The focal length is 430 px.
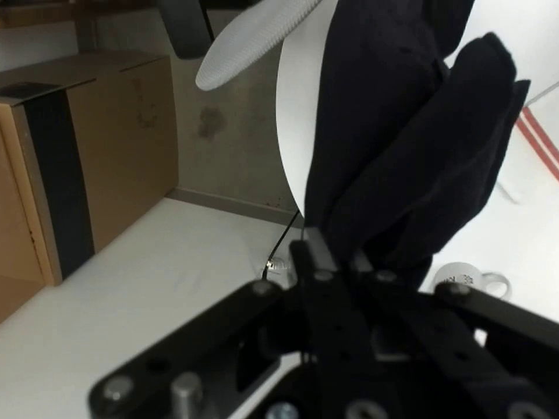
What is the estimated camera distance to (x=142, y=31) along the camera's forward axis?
1.535 m

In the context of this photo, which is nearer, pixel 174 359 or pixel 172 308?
pixel 174 359

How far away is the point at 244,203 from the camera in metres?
1.729

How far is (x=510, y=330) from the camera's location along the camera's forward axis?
111 mm

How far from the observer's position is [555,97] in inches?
25.61

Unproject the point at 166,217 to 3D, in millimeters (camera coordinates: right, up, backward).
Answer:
(-432, -30, -1607)

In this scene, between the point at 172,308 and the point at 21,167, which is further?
the point at 172,308

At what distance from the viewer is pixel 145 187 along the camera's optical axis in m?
1.555

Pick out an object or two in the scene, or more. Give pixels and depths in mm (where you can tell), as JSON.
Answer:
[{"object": "t-shirt", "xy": [399, 134]}, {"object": "chair", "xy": [248, 43], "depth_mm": 443}]

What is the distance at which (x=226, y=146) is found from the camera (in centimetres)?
165.8

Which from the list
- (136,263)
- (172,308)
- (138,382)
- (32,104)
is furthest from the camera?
(136,263)

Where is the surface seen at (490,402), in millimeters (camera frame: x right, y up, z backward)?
(36, -34, -77)

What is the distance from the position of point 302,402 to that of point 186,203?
167.2 cm

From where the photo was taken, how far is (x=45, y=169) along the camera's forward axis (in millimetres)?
1067

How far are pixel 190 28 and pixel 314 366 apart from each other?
0.889 meters

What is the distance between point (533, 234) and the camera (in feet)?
2.460

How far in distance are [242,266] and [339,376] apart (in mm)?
1305

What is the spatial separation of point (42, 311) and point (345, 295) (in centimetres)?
121.1
